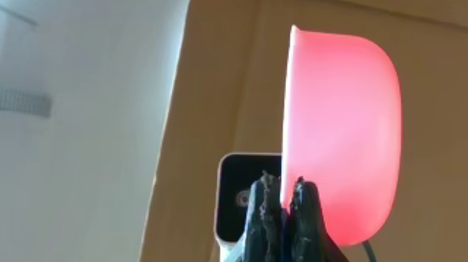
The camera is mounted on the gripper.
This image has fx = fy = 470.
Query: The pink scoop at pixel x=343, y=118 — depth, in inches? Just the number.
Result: 5.2
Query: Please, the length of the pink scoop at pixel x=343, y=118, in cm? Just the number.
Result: 6.2
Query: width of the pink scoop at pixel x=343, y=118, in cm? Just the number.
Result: 3.3
